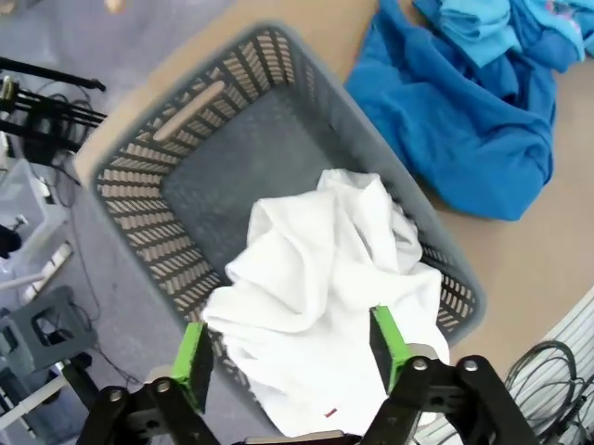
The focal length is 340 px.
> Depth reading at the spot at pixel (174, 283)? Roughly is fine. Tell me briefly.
11 in, roughly.
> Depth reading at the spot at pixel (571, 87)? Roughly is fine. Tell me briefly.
13 in, roughly.
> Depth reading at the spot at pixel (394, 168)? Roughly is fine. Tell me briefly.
9 in, roughly.
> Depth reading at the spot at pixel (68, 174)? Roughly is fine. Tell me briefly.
53 in, roughly.
